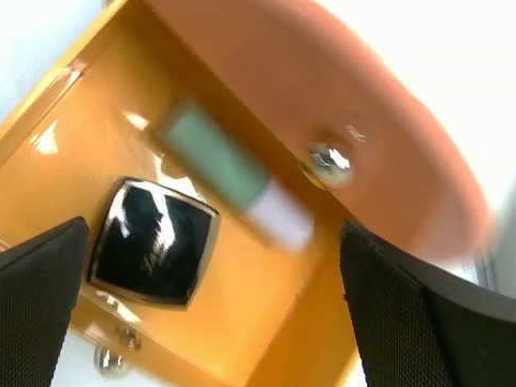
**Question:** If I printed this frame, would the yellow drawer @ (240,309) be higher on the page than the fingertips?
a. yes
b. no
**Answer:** b

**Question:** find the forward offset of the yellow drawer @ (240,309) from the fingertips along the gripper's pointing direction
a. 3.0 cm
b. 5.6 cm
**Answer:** a

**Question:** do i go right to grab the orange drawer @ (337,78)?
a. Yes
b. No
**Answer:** a

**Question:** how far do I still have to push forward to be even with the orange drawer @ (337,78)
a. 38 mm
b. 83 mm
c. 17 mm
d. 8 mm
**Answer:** a

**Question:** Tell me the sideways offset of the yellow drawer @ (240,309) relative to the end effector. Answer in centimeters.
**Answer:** 1.3 cm to the right

